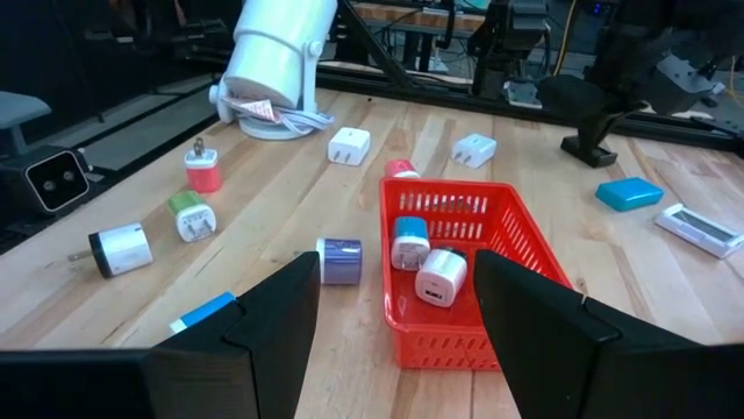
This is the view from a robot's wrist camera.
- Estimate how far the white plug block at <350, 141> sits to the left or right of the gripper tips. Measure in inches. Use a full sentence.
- Laterally, the white plug block at <350, 141> lies away from the gripper tips by 1.4 inches left.
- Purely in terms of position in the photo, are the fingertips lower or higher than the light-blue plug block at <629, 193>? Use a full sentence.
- The fingertips are lower in the photo.
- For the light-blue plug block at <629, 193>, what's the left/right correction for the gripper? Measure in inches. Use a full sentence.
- The horizontal offset in the image from the tool tip to the light-blue plug block at <629, 193> is 10.5 inches right.
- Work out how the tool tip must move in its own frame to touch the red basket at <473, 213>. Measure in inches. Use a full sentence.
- Using the gripper's own axes, the move from the fingertips to the red basket at <473, 213> is 3.1 inches right, 2.6 inches down and 8.2 inches forward.
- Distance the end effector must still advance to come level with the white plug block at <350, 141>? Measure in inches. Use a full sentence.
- To be level with the white plug block at <350, 141>, the gripper must still advance 13.5 inches.
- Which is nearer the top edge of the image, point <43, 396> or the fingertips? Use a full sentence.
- The fingertips are closer to the top edge than point <43, 396>.
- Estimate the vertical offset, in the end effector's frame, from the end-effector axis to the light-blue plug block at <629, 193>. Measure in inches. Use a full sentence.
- The TCP, moving up or down in the gripper frame to center on the light-blue plug block at <629, 193>, needs to go 2.9 inches down.
